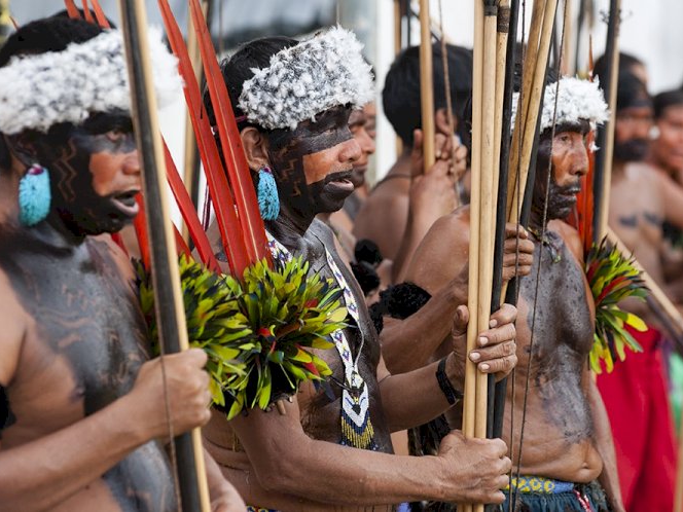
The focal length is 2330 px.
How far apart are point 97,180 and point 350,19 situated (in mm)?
10254

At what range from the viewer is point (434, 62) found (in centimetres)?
912

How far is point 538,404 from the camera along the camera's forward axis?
20.5 ft

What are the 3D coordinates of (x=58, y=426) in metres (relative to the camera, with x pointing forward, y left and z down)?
(3.72, 0.45, 0.27)

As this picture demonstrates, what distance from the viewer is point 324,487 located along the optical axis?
492 centimetres

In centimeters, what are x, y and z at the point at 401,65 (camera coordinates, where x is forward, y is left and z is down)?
(900, -23, -74)

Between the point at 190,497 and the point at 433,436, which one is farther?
the point at 433,436

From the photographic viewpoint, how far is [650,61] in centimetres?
1795

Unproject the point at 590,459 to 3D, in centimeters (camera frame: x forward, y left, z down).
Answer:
(645, -69, 56)

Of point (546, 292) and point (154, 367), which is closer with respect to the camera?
point (154, 367)

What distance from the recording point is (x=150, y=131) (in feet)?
11.5

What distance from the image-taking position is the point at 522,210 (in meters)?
5.28

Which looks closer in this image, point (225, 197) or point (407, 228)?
point (225, 197)

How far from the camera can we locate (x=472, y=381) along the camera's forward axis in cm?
502

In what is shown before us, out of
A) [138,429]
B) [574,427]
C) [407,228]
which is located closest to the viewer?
[138,429]

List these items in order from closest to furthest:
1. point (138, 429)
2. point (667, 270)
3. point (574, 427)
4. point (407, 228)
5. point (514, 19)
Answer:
point (138, 429) < point (514, 19) < point (574, 427) < point (407, 228) < point (667, 270)

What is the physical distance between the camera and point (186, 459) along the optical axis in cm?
367

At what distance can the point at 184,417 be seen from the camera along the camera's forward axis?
3.58 metres

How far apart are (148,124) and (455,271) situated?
2792 millimetres

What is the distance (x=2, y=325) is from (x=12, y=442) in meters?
0.21

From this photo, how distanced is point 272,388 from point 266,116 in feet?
2.53

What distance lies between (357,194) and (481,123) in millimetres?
6465

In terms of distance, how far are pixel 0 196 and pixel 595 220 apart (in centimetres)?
372
